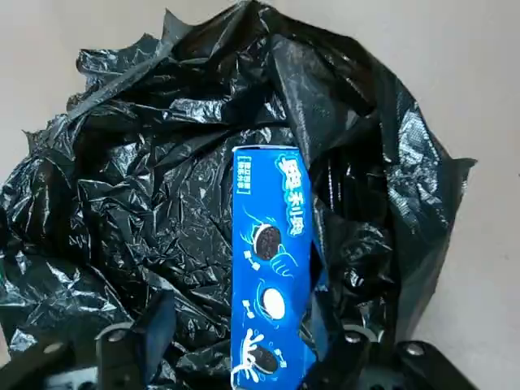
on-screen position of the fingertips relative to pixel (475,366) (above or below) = above
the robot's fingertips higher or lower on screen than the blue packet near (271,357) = higher
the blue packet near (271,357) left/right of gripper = right
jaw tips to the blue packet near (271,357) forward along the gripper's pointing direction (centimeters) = 4.9
